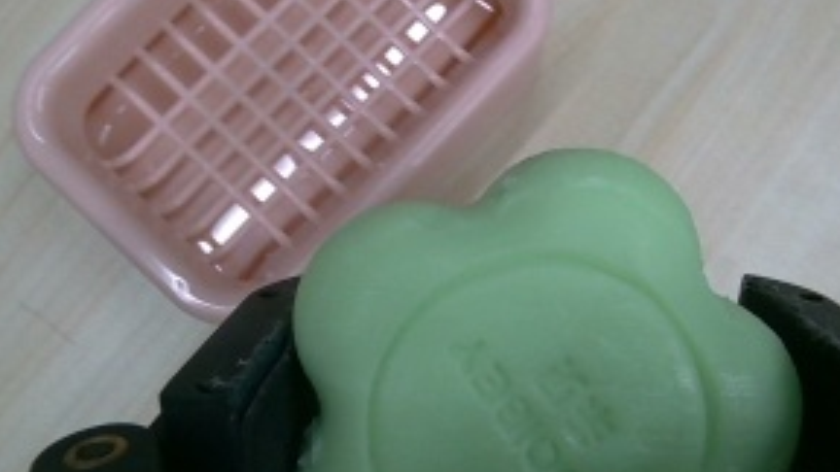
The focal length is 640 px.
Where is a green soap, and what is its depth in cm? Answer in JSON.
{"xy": [564, 400], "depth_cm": 7.1}
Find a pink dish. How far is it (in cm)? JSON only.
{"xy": [296, 62], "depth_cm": 17.2}
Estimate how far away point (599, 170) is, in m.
0.076
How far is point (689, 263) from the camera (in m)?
0.076
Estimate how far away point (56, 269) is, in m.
0.179
